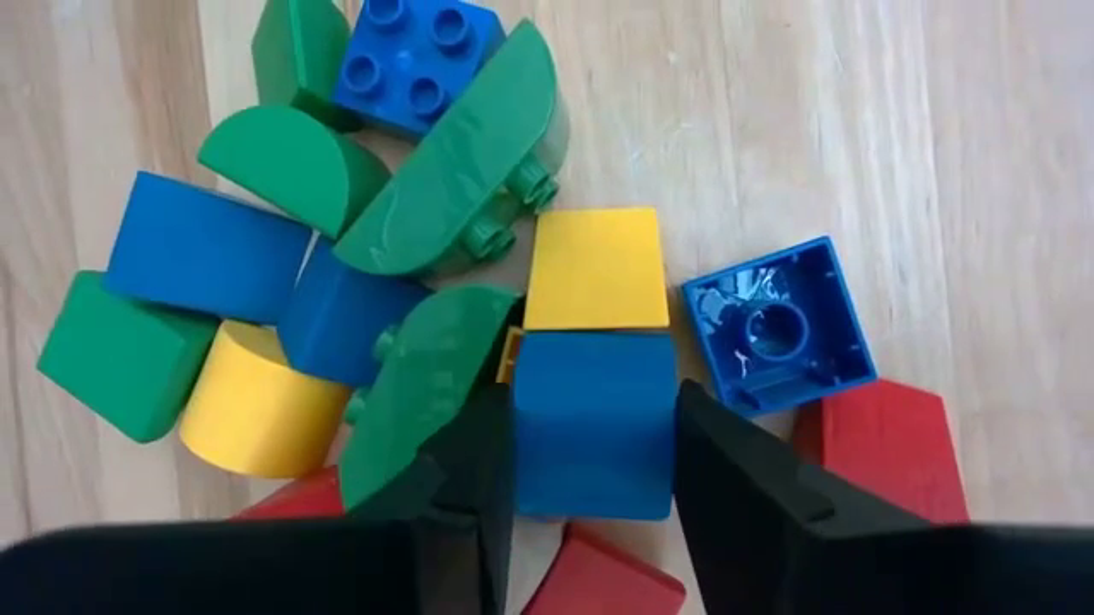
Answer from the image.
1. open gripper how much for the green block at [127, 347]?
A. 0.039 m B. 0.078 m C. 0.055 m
A.
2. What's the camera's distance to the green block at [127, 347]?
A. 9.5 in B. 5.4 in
B.
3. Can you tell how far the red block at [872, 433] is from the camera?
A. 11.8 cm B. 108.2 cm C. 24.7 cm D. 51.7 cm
A.
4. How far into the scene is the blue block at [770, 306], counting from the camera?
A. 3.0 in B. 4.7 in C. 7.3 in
B.
